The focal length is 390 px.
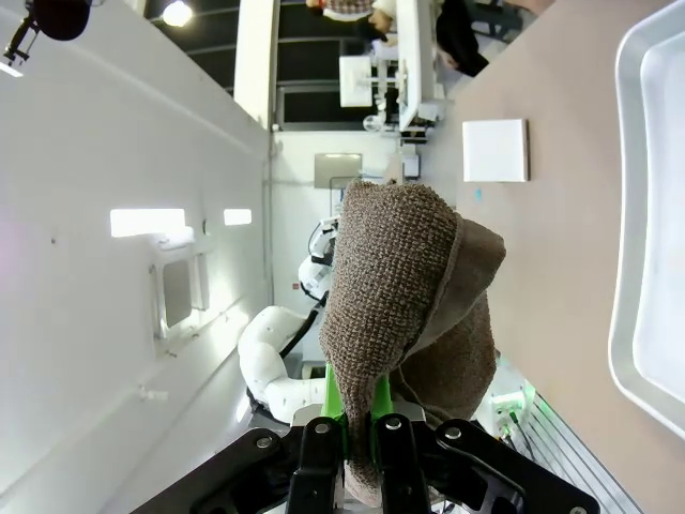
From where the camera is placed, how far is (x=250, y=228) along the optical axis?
16.033 feet

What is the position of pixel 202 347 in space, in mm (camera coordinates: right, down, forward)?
(-1281, 765, 3390)

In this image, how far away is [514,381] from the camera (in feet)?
2.894

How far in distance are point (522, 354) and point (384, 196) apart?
601 millimetres

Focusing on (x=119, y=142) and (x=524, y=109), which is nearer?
(x=524, y=109)

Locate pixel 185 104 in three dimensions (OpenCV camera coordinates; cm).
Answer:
(-134.7, -137.3, 299.2)

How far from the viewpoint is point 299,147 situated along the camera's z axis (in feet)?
16.743

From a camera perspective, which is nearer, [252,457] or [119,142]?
[252,457]

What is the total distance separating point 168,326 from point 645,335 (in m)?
2.980

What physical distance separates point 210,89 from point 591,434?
4019 millimetres

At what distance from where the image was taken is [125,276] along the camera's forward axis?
220.9 cm

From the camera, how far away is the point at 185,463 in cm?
276.4

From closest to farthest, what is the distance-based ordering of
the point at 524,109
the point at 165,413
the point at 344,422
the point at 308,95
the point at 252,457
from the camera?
the point at 252,457 → the point at 344,422 → the point at 524,109 → the point at 165,413 → the point at 308,95

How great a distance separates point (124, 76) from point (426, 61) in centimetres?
186.3

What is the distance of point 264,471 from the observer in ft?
0.318

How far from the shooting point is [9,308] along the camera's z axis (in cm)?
123.4

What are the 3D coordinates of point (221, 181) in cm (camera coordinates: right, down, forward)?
(-126.6, -86.3, 389.7)

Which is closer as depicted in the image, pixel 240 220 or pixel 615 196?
pixel 615 196

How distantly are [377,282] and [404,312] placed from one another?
0.041ft

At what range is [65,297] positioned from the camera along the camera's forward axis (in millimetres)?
1636

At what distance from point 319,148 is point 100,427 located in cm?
425.8

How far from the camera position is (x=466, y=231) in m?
0.124

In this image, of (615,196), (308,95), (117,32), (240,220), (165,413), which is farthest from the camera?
(308,95)
